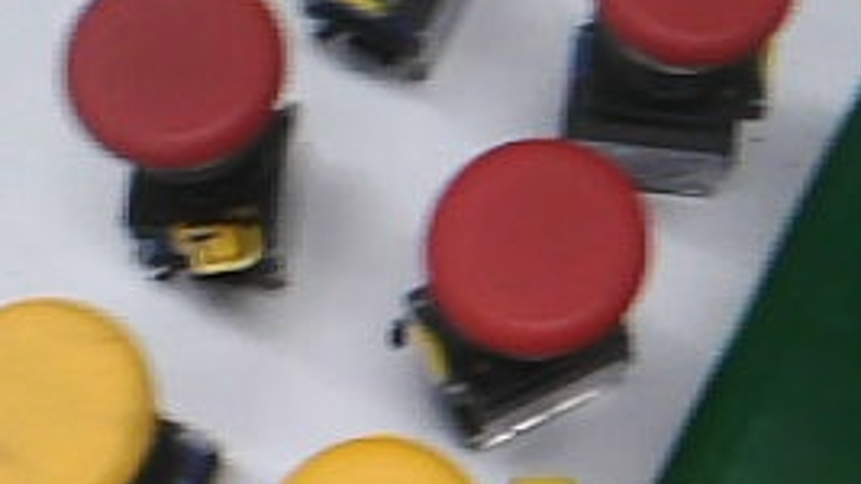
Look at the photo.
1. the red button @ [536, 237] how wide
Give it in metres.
0.036 meters
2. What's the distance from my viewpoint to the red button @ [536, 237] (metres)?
0.261 meters
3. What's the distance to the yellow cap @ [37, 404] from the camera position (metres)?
0.250 meters
